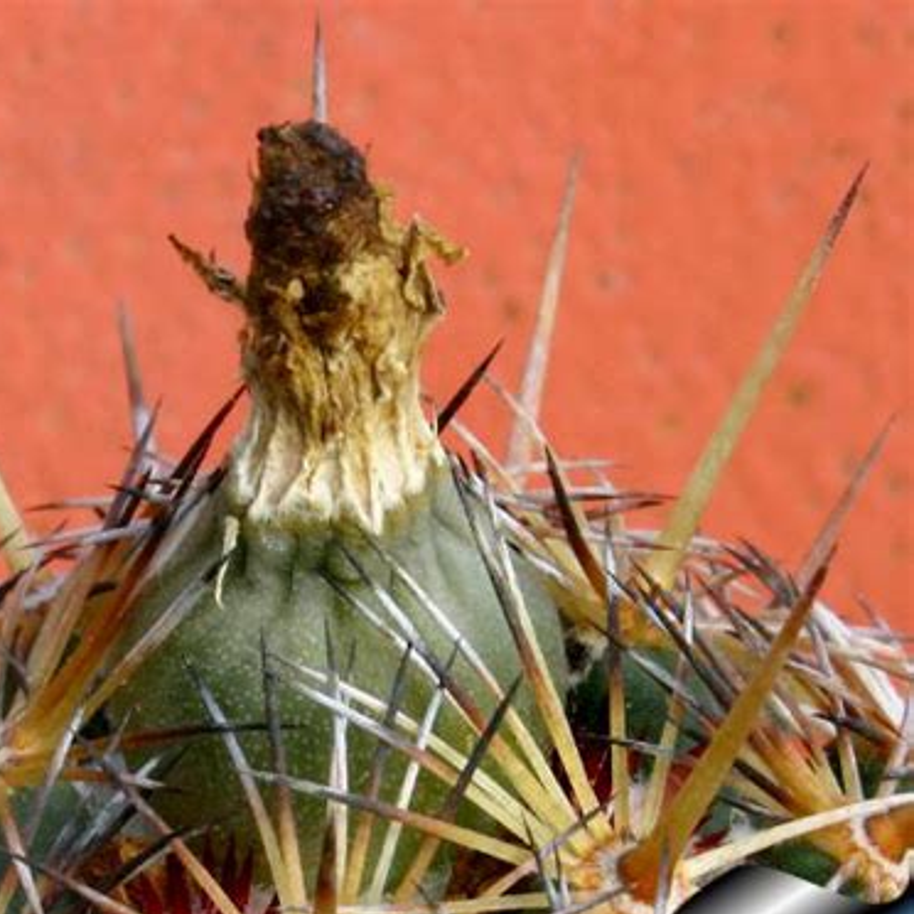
the green cactus fruit near (328, 504) overall length:
1.3 in
depth at the green cactus fruit near (328, 504):
6.8 in
